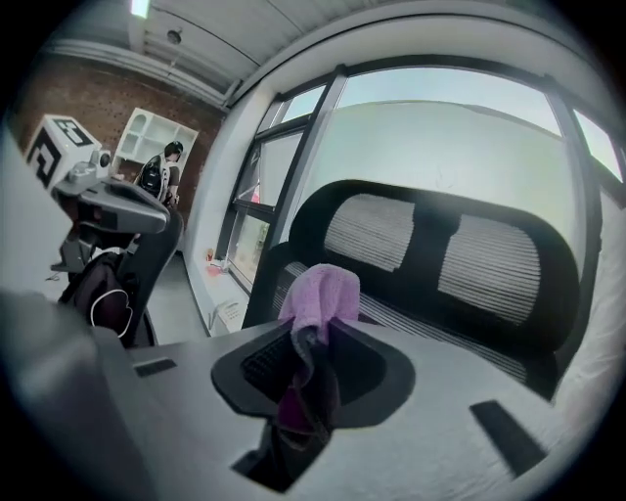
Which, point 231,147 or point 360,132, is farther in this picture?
point 231,147

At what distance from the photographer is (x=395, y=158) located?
659mm

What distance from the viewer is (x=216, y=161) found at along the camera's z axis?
135.5 centimetres

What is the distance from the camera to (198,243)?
4.617ft

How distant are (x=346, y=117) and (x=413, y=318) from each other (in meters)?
1.247

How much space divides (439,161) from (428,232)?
0.682 meters

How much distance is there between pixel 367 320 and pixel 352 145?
985 millimetres

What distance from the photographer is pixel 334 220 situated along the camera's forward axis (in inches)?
9.04

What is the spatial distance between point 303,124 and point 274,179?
1.821 feet

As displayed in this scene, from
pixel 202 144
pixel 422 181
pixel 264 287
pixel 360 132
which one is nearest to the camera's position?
pixel 264 287

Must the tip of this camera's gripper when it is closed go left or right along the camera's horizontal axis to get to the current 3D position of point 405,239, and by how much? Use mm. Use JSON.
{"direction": "right", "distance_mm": 136}

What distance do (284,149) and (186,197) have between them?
1852 millimetres

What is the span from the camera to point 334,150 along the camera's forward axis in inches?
35.36

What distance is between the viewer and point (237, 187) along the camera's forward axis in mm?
1520

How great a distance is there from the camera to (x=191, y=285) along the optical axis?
1333 mm

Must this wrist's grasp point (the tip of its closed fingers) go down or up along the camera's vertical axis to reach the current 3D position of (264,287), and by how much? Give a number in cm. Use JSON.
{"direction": "down", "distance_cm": 3.7}

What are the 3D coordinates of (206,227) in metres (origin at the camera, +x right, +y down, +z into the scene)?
(-1.222, -0.198, 1.439)

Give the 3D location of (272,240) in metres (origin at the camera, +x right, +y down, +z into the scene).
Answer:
(-0.288, -0.033, 0.972)

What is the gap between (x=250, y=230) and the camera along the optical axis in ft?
4.914

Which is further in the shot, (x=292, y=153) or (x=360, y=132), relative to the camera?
(x=292, y=153)

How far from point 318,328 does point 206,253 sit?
189.4cm

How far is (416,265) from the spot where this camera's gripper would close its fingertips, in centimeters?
16.2

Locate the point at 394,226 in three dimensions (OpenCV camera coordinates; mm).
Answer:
(118, -28, 202)

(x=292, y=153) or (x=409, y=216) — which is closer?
(x=409, y=216)

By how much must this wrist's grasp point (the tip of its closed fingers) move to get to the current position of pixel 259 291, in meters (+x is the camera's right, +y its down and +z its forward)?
(-0.113, 0.047, 0.192)

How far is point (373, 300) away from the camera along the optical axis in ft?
0.656

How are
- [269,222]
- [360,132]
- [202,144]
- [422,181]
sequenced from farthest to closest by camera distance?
1. [202,144]
2. [269,222]
3. [360,132]
4. [422,181]
